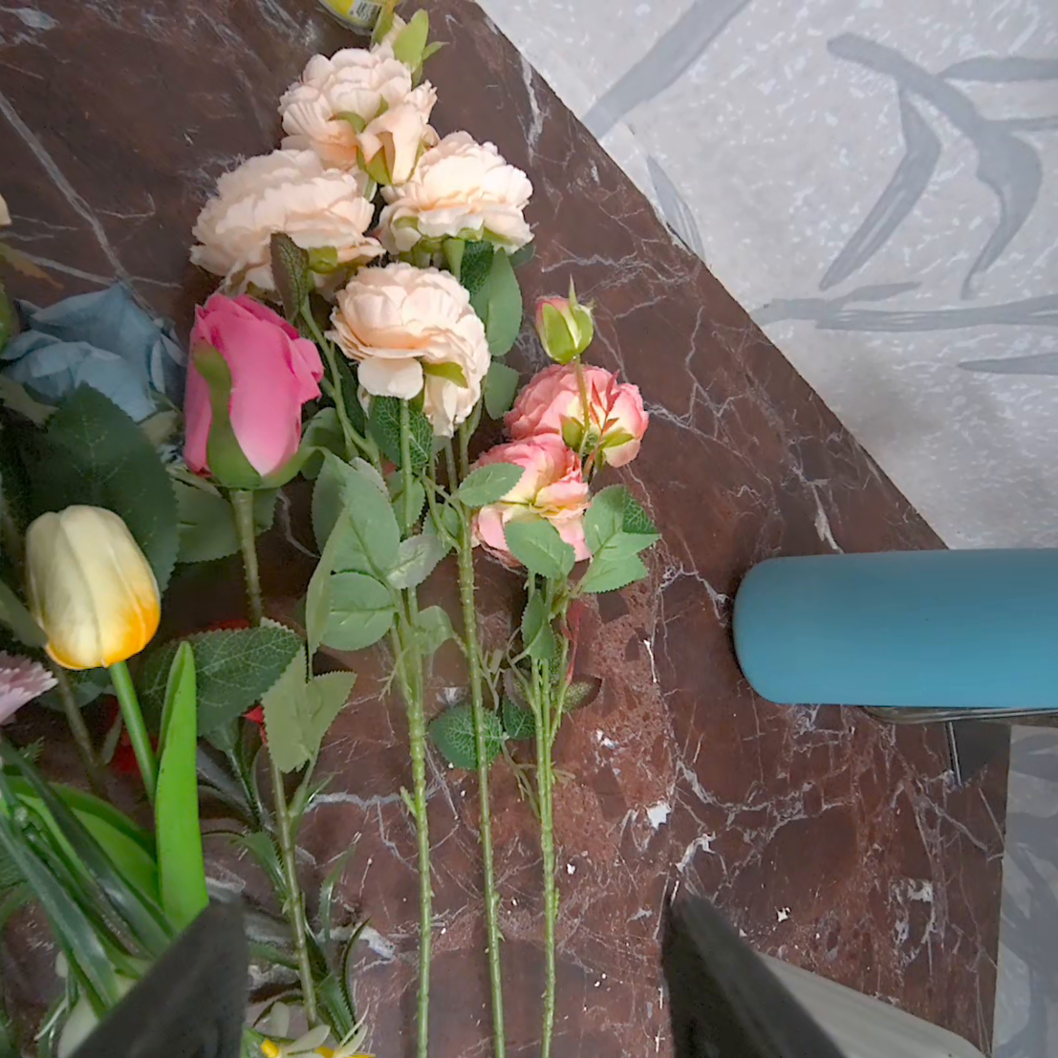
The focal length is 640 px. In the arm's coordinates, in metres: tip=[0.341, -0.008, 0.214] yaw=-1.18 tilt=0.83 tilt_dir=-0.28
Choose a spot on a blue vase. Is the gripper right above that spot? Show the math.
Blue vase: at (929, 627)
Where the gripper would land: (179, 769)
Error right in the picture ≈ 0.367 m
Error up in the picture ≈ 0.060 m
Picture right, in the arm's axes = (cos(yaw), sin(yaw)) = (cos(-1.18), sin(-1.18)) = (0.381, -0.925)
Picture up, in the arm's axes = (-sin(yaw), cos(yaw)) = (0.925, 0.381)
Move = error right * picture right + error up * picture up = 0.367 * (0.381, -0.925) + 0.060 * (0.925, 0.381) = (0.195, -0.317) m
New position = tip + move = (0.341, -0.008) + (0.195, -0.317) = (0.536, -0.325) m
Length of the move = sqrt(0.195^2 + (-0.317)^2) = 0.372 m
Lined up (within 0.02 m)? 0.372 >= 0.02, so no
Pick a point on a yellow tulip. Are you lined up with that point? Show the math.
Yellow tulip: at (94, 599)
Where the gripper would land: (179, 769)
Error right in the picture ≈ -0.041 m
Error up in the picture ≈ 0.056 m
Picture right, in the arm's axes = (cos(yaw), sin(yaw)) = (cos(-1.18), sin(-1.18)) = (0.381, -0.925)
Picture up, in the arm's axes = (-sin(yaw), cos(yaw)) = (0.925, 0.381)
Move = error right * picture right + error up * picture up = -0.041 * (0.381, -0.925) + 0.056 * (0.925, 0.381) = (0.036, 0.059) m
New position = tip + move = (0.341, -0.008) + (0.036, 0.059) = (0.377, 0.051) m
Length of the move = sqrt(0.036^2 + 0.059^2) = 0.069 m
Lined up (within 0.02 m)? 0.069 >= 0.02, so no
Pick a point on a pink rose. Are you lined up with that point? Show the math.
Pink rose: at (591, 412)
Where the gripper would land: (179, 769)
Error right in the picture ≈ 0.181 m
Error up in the picture ≈ 0.162 m
Picture right, in the arm's axes = (cos(yaw), sin(yaw)) = (cos(-1.18), sin(-1.18)) = (0.381, -0.925)
Picture up, in the arm's axes = (-sin(yaw), cos(yaw)) = (0.925, 0.381)
Move = error right * picture right + error up * picture up = 0.181 * (0.381, -0.925) + 0.162 * (0.925, 0.381) = (0.219, -0.106) m
New position = tip + move = (0.341, -0.008) + (0.219, -0.106) = (0.560, -0.114) m
Length of the move = sqrt(0.219^2 + (-0.106)^2) = 0.243 m
Lined up (within 0.02 m)? 0.243 >= 0.02, so no
